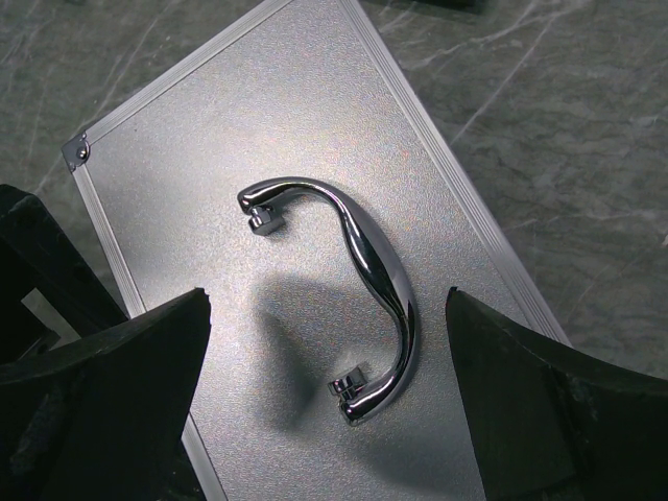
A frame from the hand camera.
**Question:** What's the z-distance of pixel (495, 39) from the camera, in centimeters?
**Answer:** 30.9 centimeters.

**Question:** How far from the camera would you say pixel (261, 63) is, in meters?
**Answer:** 0.178 meters.

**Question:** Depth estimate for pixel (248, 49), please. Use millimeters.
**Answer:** 180 millimeters.

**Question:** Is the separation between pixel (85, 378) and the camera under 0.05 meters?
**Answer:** No.

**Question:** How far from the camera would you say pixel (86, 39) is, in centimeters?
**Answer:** 40.3 centimeters.

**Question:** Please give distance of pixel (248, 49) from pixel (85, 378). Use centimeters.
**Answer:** 15.2 centimeters.

